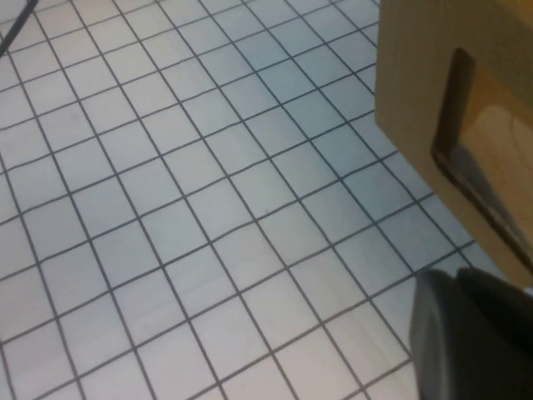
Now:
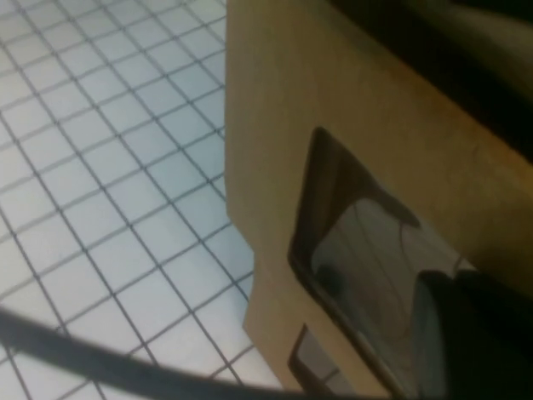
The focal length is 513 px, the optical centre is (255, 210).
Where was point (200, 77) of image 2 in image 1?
out of view
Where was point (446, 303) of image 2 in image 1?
on the gripper
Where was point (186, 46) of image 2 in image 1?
out of view
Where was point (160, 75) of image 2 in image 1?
out of view
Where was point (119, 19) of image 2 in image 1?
out of view
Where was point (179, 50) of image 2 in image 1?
out of view
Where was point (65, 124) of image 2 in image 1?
out of view
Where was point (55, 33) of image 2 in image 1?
out of view
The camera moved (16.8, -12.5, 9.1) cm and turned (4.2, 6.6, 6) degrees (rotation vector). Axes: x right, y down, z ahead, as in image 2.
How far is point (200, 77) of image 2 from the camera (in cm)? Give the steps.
Same point in image 1: out of view, so can't triangulate
Depth by eye ≈ 55.2 cm
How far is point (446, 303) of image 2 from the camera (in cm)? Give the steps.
Same point in image 1: it moves with the camera, so can't triangulate
Depth by eye ≈ 9.7 cm
